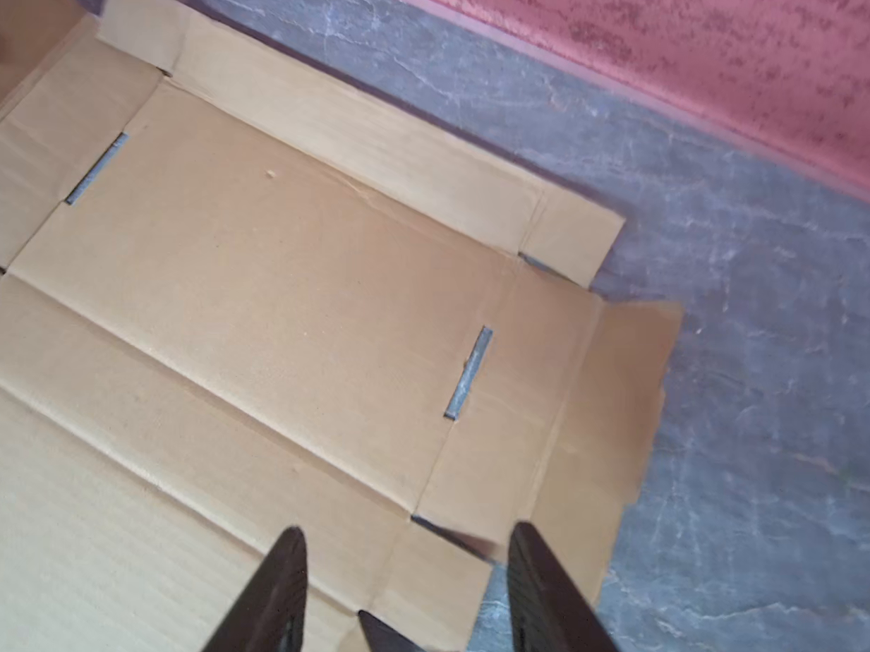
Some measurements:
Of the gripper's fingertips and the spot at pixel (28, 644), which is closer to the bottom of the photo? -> The spot at pixel (28, 644) is closer to the bottom edge than the gripper's fingertips.
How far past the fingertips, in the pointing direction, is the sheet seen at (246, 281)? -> About 20.4 cm, forward only.
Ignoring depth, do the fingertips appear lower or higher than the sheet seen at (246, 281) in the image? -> The fingertips are lower in the image.
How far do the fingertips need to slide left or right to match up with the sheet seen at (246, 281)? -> Approximately 9.3 cm to the left.
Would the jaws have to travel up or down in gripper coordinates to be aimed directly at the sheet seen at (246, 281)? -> It's down in the gripper's frame.
